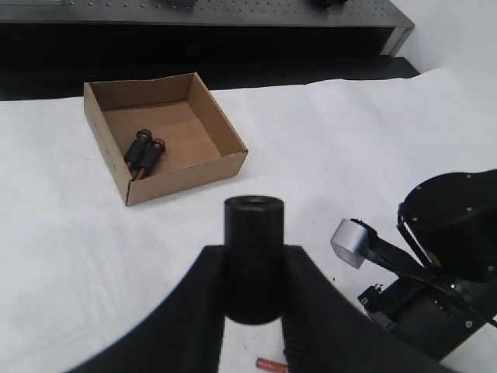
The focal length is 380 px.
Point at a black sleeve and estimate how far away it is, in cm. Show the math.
Position in the image: (254, 225)
Edges: (253, 195), (253, 324)
Size in the image = 324 − 195 = 129 px
True size ≈ 3.7 cm
Depth = focal length × true size ÷ size in the image = 380 × 3.7 ÷ 129 = 10.9 cm
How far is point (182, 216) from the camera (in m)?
0.436
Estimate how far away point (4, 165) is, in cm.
40.6
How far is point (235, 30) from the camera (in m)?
0.629
